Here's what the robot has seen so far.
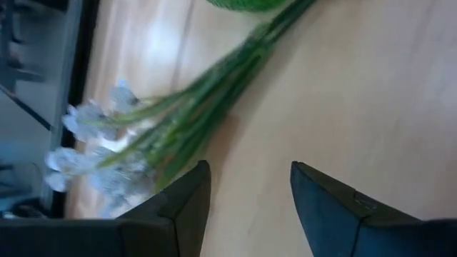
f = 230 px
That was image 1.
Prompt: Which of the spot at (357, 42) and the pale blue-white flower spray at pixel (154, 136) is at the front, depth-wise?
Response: spot at (357, 42)

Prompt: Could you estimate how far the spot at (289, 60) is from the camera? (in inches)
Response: 5.6

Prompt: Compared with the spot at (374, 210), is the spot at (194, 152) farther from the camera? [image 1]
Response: yes

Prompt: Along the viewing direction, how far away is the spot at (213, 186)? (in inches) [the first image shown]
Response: 6.8

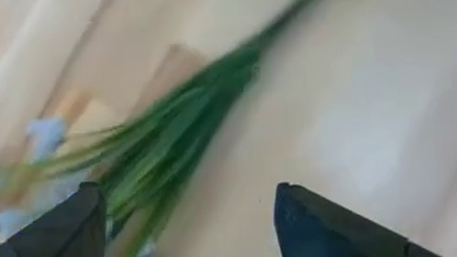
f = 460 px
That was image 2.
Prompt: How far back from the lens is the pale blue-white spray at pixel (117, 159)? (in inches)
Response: 10.1

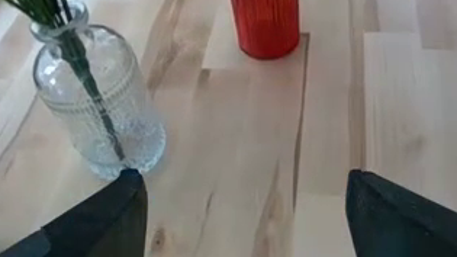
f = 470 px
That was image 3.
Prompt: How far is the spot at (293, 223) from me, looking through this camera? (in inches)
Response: 11.7

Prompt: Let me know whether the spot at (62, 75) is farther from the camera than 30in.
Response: no

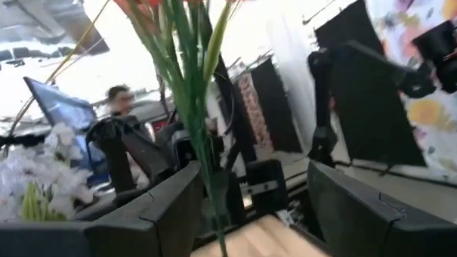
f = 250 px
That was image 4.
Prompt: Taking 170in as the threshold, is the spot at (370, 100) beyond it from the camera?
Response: no

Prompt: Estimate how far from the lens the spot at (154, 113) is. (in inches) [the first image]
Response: 7.2

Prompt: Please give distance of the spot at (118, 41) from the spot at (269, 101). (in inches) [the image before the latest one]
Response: 5.1

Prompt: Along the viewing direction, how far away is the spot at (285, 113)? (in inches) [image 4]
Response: 176.1

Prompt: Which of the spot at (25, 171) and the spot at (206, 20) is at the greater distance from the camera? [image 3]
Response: spot at (206, 20)

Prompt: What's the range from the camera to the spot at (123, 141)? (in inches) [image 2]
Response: 10.1

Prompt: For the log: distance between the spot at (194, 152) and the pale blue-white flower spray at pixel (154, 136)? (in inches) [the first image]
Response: 1.3

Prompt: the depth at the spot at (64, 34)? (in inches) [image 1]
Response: 10.3

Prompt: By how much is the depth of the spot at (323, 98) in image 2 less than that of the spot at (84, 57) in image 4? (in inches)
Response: 134.9

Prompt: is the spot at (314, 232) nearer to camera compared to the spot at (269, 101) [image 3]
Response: yes

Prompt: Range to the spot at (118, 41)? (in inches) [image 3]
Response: 11.3

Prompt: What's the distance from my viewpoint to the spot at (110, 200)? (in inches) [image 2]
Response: 10.1

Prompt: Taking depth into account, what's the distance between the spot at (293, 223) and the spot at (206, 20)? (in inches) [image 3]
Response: 8.5

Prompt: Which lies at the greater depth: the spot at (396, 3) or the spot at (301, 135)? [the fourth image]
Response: spot at (301, 135)

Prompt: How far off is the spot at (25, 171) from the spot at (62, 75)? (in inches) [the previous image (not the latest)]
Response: 4.7

